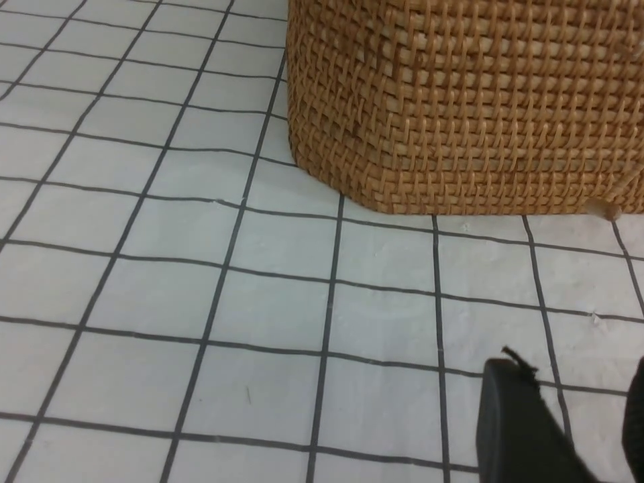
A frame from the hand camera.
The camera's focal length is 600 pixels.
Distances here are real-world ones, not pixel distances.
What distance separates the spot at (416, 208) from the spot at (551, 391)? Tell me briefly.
It's about 107 millimetres.
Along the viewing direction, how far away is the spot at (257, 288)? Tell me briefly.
Maybe 264 millimetres.
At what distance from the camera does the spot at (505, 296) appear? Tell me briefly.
Estimated at 273 millimetres.
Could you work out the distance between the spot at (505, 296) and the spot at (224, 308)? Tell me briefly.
Best guess: 125 millimetres.
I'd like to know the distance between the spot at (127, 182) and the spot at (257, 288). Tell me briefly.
I'd say 93 millimetres.
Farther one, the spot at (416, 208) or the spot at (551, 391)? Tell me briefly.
Farther: the spot at (416, 208)
